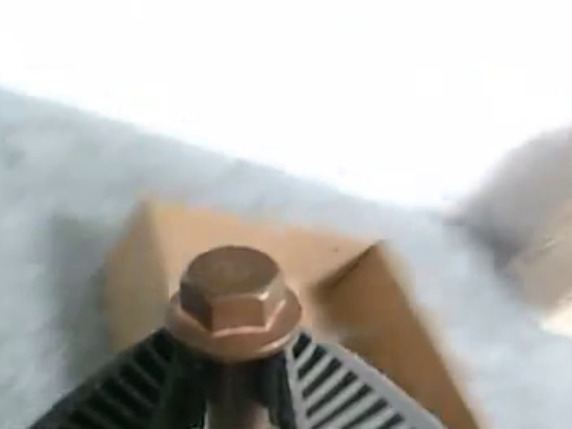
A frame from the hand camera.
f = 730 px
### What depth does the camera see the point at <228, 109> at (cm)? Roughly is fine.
About 51 cm from the camera.

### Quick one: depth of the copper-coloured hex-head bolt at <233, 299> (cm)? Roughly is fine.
11 cm.

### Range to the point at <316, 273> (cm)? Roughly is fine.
It's 43 cm away.

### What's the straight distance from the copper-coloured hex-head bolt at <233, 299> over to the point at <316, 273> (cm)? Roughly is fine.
They're about 32 cm apart.

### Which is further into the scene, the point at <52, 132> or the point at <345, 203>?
I'd go with the point at <345, 203>.

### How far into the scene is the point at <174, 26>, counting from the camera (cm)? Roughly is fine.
Approximately 46 cm.

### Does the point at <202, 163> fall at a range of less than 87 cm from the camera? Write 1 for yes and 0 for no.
1

